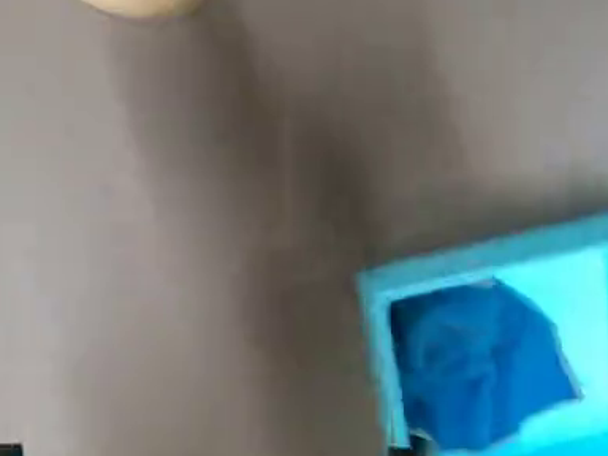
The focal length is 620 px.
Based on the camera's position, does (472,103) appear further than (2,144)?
Yes

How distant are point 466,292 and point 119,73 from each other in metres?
0.34

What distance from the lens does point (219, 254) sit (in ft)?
1.78

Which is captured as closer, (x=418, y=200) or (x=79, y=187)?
(x=79, y=187)

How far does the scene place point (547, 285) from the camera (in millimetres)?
590

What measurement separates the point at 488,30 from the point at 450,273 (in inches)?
8.36

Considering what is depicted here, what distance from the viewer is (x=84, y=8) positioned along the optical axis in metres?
0.49

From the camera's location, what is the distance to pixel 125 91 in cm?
50.7

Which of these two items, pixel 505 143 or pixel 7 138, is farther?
pixel 505 143

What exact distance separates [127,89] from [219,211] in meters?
0.13

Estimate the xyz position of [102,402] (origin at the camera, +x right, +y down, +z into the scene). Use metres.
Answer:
(-0.187, 0.163, 0.549)

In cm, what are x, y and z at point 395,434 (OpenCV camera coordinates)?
(7.3, 16.7, 49.6)

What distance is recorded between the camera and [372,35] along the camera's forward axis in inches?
20.97

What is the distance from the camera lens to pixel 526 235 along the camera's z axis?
1.865ft

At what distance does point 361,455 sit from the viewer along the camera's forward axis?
0.60m

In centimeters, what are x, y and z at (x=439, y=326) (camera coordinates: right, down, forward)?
(11.3, 8.4, 52.9)

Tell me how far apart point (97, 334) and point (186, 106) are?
0.716 ft

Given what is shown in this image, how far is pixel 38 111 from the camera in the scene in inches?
19.64

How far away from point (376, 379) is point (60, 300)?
0.986 feet

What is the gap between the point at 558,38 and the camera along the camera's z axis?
1.832ft

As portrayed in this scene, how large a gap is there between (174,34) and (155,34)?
0.61 inches
